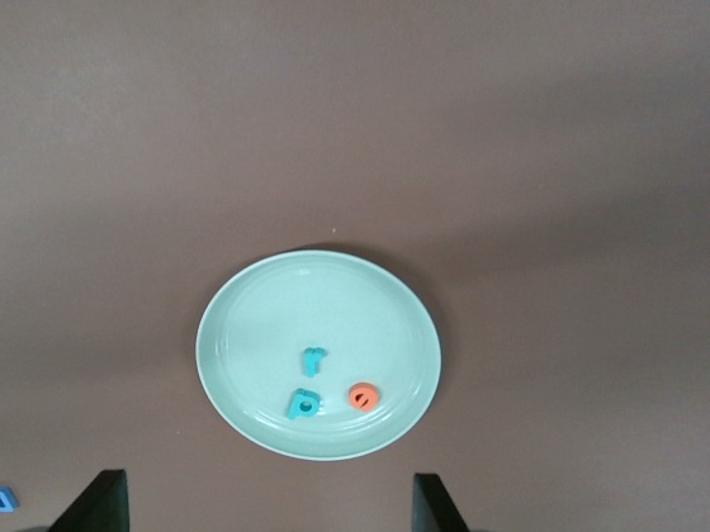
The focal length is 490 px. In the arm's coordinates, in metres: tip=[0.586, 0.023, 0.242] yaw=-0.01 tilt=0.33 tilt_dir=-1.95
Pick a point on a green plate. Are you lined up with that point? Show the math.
Green plate: pixel (266, 316)
Spot straight below the gripper: (326, 261)
Offset right in the picture ≈ -0.049 m
Offset up in the picture ≈ -0.050 m
Picture right, in the arm's axes = (cos(yaw), sin(yaw)) = (cos(-0.01), sin(-0.01)) = (1.000, -0.010)
Picture up, in the arm's axes = (-sin(yaw), cos(yaw)) = (0.010, 1.000)
Move = offset right * picture right + offset up * picture up = -0.049 * (1.000, -0.010) + (-0.050) * (0.010, 1.000) = (-0.050, -0.050) m
Goal = tip + move = (0.586, 0.023) + (-0.050, -0.050) = (0.536, -0.027) m
Distance to move = sqrt((-0.050)^2 + (-0.050)^2) = 0.071 m
Lined up (within 0.02 m)? 0.071 >= 0.02, so no
